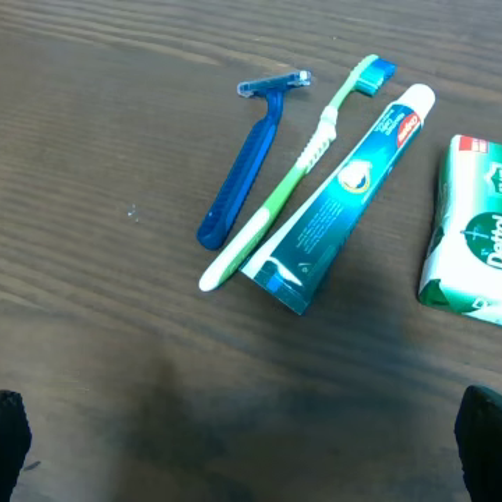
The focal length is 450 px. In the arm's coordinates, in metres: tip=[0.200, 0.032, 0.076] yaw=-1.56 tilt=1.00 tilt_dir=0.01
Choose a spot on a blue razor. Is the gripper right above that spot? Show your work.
Blue razor: pixel (241, 159)
Going straight down, the gripper lands at: (227, 463)
Error right in the image ≈ 0.007 m
Error up in the image ≈ 0.145 m
Image right, in the arm's axes = (cos(yaw), sin(yaw)) = (cos(-1.56), sin(-1.56)) = (0.011, -1.000)
Image up, in the arm's axes = (-sin(yaw), cos(yaw)) = (1.000, 0.011)
Move = error right × image right + error up × image up = 0.007 × (0.011, -1.000) + 0.145 × (1.000, 0.011) = (0.145, -0.005) m
Goal = tip + move = (0.200, 0.032) + (0.145, -0.005) = (0.345, 0.027) m
Length of the move = √(0.145² + (-0.005)²) = 0.145 m
Lined up (within 0.02 m)? 0.145 ≥ 0.02, so no
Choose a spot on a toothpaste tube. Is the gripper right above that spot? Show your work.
Toothpaste tube: pixel (340, 195)
Going straight down, the gripper lands at: (227, 463)
Error right in the image ≈ 0.052 m
Error up in the image ≈ 0.111 m
Image right, in the arm's axes = (cos(yaw), sin(yaw)) = (cos(-1.56), sin(-1.56)) = (0.011, -1.000)
Image up, in the arm's axes = (-sin(yaw), cos(yaw)) = (1.000, 0.011)
Move = error right × image right + error up × image up = 0.052 × (0.011, -1.000) + 0.111 × (1.000, 0.011) = (0.112, -0.051) m
Goal = tip + move = (0.200, 0.032) + (0.112, -0.051) = (0.312, -0.019) m
Length of the move = √(0.112² + (-0.051)²) = 0.123 m
Lined up (within 0.02 m)? 0.123 ≥ 0.02, so no
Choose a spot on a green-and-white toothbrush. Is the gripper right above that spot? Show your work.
Green-and-white toothbrush: pixel (290, 183)
Going straight down, the gripper lands at: (227, 463)
Error right in the image ≈ 0.031 m
Error up in the image ≈ 0.128 m
Image right, in the arm's axes = (cos(yaw), sin(yaw)) = (cos(-1.56), sin(-1.56)) = (0.011, -1.000)
Image up, in the arm's axes = (-sin(yaw), cos(yaw)) = (1.000, 0.011)
Move = error right × image right + error up × image up = 0.031 × (0.011, -1.000) + 0.128 × (1.000, 0.011) = (0.128, -0.030) m
Goal = tip + move = (0.200, 0.032) + (0.128, -0.030) = (0.328, 0.002) m
Length of the move = √(0.128² + (-0.030)²) = 0.131 m
Lined up (within 0.02 m)? 0.131 ≥ 0.02, so no
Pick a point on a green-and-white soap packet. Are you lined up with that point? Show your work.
Green-and-white soap packet: pixel (499, 239)
Going straight down, the gripper lands at: (227, 463)
Error right in the image ≈ 0.113 m
Error up in the image ≈ 0.081 m
Image right, in the arm's axes = (cos(yaw), sin(yaw)) = (cos(-1.56), sin(-1.56)) = (0.011, -1.000)
Image up, in the arm's axes = (-sin(yaw), cos(yaw)) = (1.000, 0.011)
Move = error right × image right + error up × image up = 0.113 × (0.011, -1.000) + 0.081 × (1.000, 0.011) = (0.082, -0.112) m
Goal = tip + move = (0.200, 0.032) + (0.082, -0.112) = (0.282, -0.080) m
Length of the move = √(0.082² + (-0.112)²) = 0.139 m
Lined up (within 0.02 m)? 0.139 ≥ 0.02, so no
